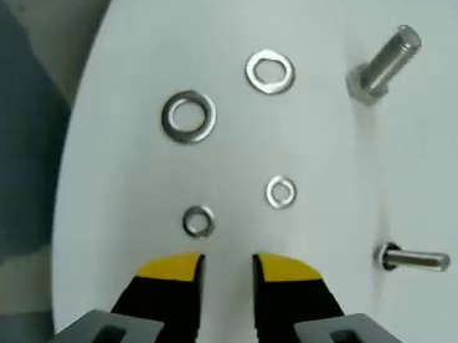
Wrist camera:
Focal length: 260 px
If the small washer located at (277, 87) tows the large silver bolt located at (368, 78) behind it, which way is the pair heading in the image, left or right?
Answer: left
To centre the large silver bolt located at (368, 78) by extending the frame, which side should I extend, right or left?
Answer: right
